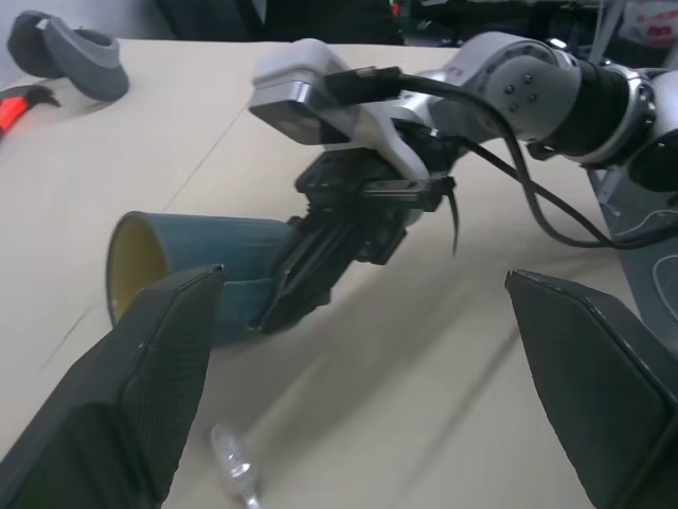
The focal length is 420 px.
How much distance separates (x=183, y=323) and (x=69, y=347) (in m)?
0.290

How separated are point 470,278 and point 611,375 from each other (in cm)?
25.4

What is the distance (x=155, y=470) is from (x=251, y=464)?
0.191 metres

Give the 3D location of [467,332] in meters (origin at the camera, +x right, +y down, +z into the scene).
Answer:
(0.088, 0.052, 0.285)

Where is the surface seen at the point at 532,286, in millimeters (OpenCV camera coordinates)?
(42, 7, 91)

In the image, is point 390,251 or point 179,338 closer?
point 179,338

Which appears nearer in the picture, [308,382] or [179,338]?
[179,338]

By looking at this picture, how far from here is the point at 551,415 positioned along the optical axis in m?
0.083

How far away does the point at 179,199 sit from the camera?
0.420m

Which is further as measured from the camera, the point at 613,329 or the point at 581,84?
the point at 581,84

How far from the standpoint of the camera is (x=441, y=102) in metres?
0.242

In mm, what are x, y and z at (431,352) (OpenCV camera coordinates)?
(62, 64, 278)

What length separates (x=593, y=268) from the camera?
0.309 metres

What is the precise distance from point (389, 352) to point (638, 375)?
0.225 metres

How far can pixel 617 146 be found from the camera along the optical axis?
26.3 centimetres

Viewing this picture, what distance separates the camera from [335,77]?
17.9 centimetres

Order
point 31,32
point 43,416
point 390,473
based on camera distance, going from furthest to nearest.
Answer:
point 31,32 > point 390,473 > point 43,416

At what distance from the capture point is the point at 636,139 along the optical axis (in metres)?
0.261

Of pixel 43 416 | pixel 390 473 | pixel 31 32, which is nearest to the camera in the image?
pixel 43 416

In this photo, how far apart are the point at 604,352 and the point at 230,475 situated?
0.728ft

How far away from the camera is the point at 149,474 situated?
6.3cm

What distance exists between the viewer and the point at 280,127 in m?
0.209

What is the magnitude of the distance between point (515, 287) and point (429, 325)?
0.198 m
